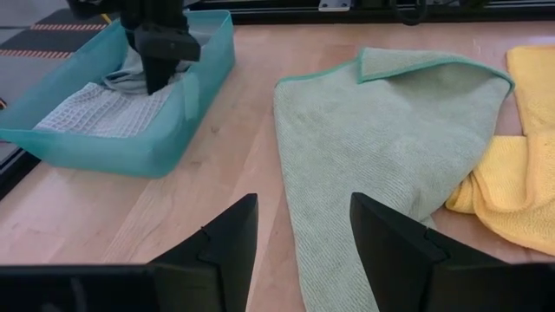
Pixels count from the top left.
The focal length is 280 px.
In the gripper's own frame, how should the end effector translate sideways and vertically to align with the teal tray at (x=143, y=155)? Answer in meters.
In the tool frame, pointing the fingers straight at the teal tray at (x=143, y=155) calls for a shift of 0.140 m to the left and 0.033 m down.

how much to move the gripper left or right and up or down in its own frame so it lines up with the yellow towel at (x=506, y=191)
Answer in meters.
Go 0.163 m to the right and 0.042 m down.

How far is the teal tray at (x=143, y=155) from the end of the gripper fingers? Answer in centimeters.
I estimate 21.0 cm.

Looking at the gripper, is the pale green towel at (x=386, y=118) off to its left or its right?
Right, that's it.

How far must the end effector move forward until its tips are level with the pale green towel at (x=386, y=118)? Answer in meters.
About 0.170 m along the axis.

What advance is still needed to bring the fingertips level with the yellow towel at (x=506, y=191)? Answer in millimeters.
About 96 mm, forward only.

